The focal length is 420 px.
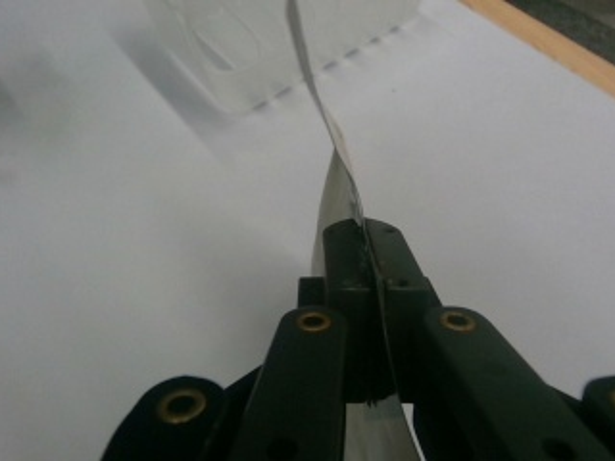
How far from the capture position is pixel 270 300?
0.871 feet

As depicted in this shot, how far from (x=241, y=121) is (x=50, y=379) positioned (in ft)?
0.720

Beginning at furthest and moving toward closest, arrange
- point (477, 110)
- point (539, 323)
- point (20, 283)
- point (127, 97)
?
point (127, 97)
point (477, 110)
point (20, 283)
point (539, 323)

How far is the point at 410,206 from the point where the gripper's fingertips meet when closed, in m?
0.191

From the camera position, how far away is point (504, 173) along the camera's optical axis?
30.0cm

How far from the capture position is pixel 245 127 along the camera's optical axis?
0.335 metres

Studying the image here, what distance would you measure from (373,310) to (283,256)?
0.199 meters

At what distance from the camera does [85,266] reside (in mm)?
287

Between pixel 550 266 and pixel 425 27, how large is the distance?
9.62 inches

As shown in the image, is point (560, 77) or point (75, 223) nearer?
point (75, 223)

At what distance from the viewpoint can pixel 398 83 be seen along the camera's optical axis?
34.9 centimetres

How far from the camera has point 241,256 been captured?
0.281 metres

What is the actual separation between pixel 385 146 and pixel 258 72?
10.9 centimetres

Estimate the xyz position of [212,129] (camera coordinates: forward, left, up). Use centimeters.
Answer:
(33.6, 7.6, 8.1)

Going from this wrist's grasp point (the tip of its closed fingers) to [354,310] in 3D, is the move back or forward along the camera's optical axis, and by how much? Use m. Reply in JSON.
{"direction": "back", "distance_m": 0.030}

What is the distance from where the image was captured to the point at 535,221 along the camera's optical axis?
280 mm

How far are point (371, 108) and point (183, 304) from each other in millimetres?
208

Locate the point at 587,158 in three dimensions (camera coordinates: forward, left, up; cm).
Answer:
(30.2, -20.9, 5.4)

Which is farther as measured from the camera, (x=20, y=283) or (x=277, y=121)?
(x=277, y=121)

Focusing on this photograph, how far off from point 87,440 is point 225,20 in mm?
356

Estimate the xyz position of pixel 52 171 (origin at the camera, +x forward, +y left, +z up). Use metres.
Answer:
(0.327, 0.196, 0.045)

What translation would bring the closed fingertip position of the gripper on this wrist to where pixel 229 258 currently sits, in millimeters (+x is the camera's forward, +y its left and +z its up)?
(170, 65, -12)

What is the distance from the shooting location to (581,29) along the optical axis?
1.304 metres

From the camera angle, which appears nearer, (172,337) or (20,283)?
(172,337)

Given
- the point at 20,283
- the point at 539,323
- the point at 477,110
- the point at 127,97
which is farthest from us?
the point at 127,97

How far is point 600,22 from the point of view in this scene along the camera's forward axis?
1311 millimetres

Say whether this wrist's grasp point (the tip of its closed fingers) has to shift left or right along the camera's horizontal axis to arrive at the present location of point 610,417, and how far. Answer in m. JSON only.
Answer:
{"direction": "right", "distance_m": 0.026}
